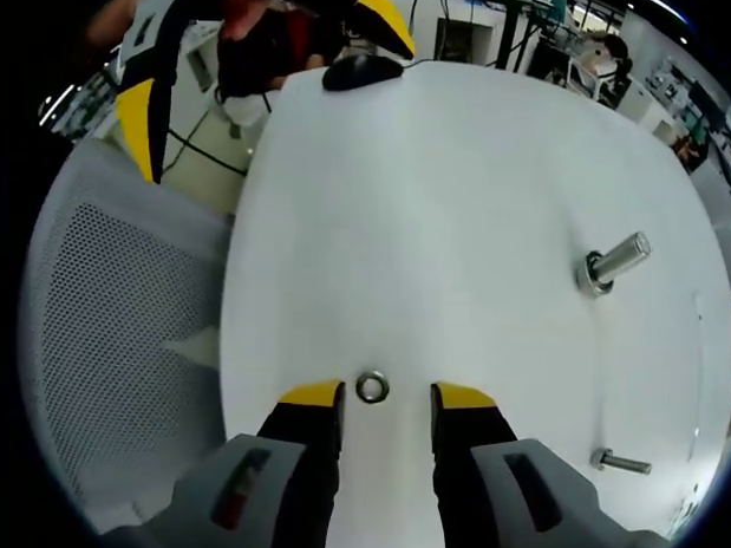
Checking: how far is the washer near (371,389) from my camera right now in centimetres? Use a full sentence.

The range from the camera to the washer near (371,389) is 13.0 centimetres.

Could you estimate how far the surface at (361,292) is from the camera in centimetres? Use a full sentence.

The distance between the camera and the surface at (361,292) comes out to 15.2 centimetres.

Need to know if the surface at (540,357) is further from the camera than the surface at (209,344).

no

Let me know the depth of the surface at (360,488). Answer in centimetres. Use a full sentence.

The surface at (360,488) lies at roughly 10.6 centimetres from the camera.

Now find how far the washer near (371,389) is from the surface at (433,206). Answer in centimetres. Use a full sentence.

Measured in 3D, the distance from the surface at (433,206) to the washer near (371,389) is 12.9 centimetres.

